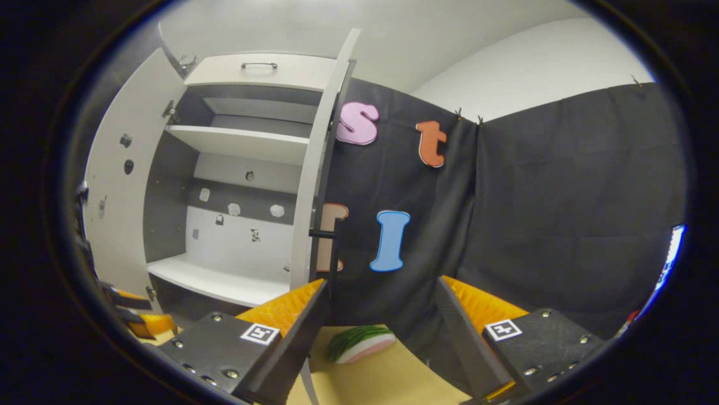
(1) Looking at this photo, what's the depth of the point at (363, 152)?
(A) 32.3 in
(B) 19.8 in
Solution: A
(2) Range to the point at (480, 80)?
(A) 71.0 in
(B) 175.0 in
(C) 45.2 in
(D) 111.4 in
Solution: C
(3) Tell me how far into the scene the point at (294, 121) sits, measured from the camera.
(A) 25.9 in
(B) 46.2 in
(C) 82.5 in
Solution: A
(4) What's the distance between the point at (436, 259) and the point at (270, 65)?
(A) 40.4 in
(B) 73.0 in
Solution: A
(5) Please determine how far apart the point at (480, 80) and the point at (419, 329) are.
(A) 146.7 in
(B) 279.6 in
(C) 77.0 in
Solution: C
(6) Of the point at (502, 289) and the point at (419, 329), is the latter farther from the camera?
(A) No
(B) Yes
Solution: B
